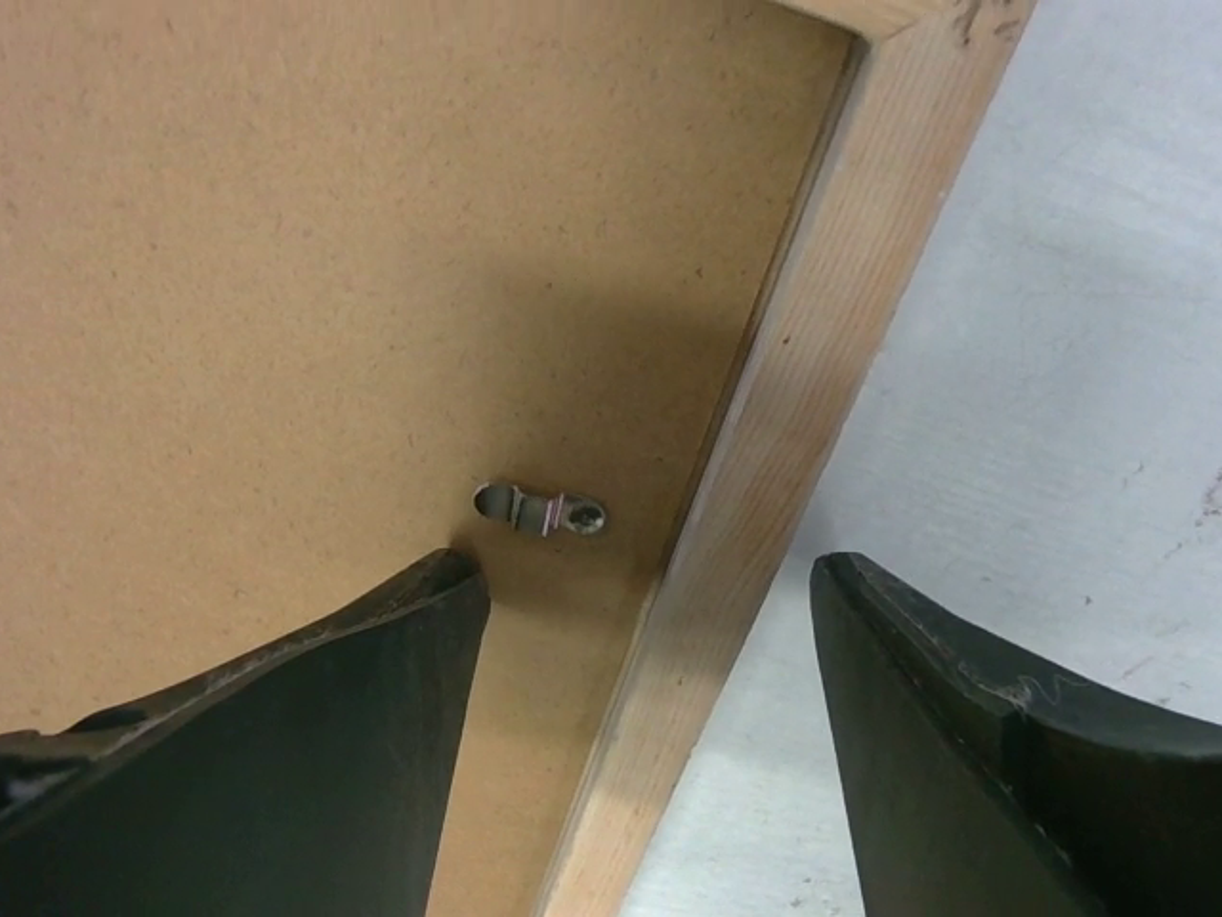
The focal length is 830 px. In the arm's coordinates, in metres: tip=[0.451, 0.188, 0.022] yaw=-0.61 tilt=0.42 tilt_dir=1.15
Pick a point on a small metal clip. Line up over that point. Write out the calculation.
Small metal clip: at (541, 511)
Going straight down, the gripper lands at: (644, 551)
Error right in the picture ≈ -0.019 m
Error up in the picture ≈ 0.009 m
Picture right, in the arm's axes = (cos(yaw), sin(yaw)) = (cos(-0.61), sin(-0.61)) = (0.820, -0.573)
Picture up, in the arm's axes = (-sin(yaw), cos(yaw)) = (0.573, 0.820)
Move = error right · picture right + error up · picture up = -0.019 · (0.820, -0.573) + 0.009 · (0.573, 0.820) = (-0.010, 0.018) m
Goal = tip + move = (0.451, 0.188) + (-0.010, 0.018) = (0.441, 0.206) m
Distance to move = √((-0.010)² + 0.018²) = 0.021 m
Lined up already (within 0.02 m)? 0.021 ≥ 0.02, so no
